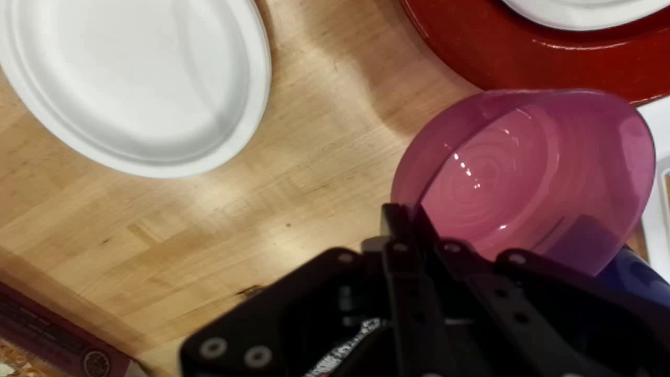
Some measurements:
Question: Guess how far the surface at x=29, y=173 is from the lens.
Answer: Around 11.1 in

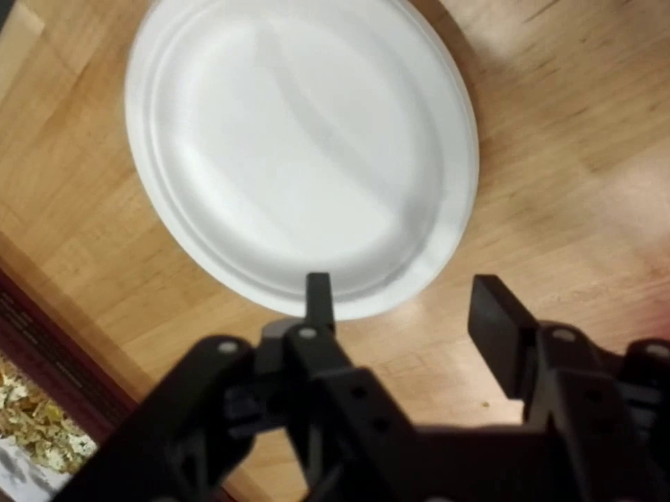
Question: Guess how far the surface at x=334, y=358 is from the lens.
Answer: Around 4.5 in

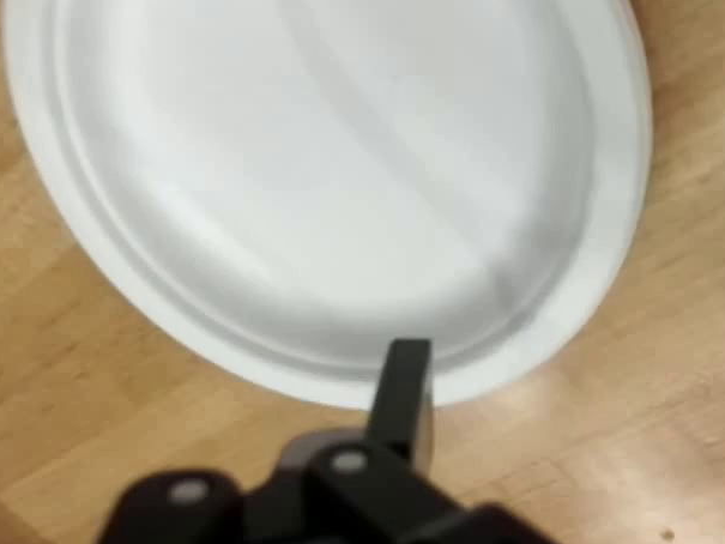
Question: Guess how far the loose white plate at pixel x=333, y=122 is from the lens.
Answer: Around 8.3 in

